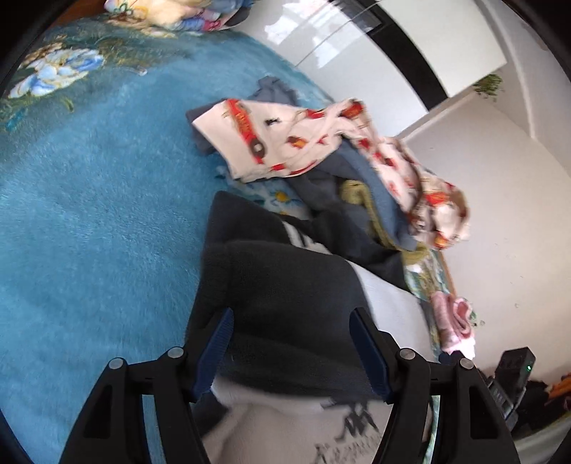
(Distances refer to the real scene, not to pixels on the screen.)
**What is the Euclidean distance between the spot at [313, 364] and the spot at [218, 68]? Round it. Tell me briefly.**
My estimate is 60 cm.

**does the spot at [313, 364] exceed 9 cm in distance from the camera**
Yes.

**ok so the spot at [437, 189] and the spot at [351, 356], which one is further away from the camera in this shot
Tell me briefly.**
Looks like the spot at [437, 189].

